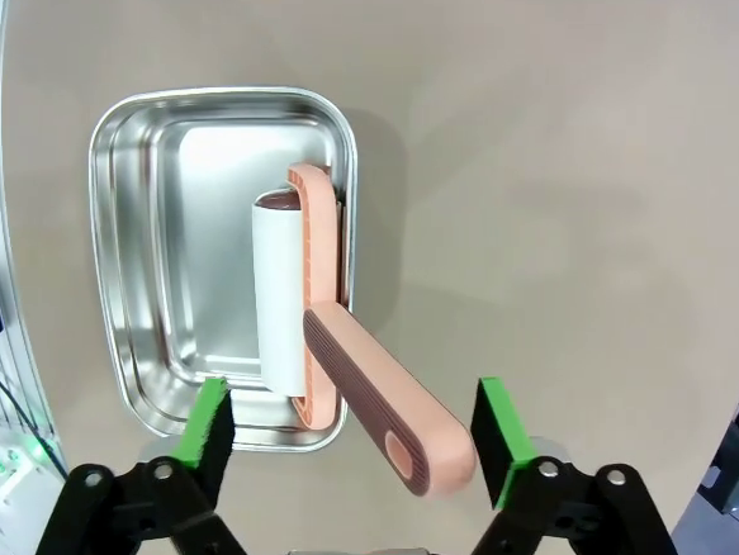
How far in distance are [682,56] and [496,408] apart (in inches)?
10.40

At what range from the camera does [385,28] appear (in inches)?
8.75

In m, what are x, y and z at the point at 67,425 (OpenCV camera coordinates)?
(-0.246, 0.121, 0.304)

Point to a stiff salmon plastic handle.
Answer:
[383,401]

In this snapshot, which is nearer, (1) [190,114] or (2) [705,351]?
(1) [190,114]

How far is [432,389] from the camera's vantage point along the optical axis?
292mm

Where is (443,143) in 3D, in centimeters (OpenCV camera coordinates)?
(4.0, -7.3, 24.3)

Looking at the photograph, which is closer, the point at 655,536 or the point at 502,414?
the point at 655,536

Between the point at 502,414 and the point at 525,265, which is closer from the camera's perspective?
the point at 502,414

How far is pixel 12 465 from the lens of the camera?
45.9 cm

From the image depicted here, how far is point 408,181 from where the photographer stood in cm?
25.0

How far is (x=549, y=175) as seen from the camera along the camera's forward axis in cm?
24.8

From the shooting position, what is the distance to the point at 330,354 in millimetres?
184

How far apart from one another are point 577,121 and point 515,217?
0.069 m

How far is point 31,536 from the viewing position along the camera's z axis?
41.2 cm

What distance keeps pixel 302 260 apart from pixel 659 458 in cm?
34.7

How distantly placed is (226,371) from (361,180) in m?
0.147

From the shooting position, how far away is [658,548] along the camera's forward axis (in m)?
0.066
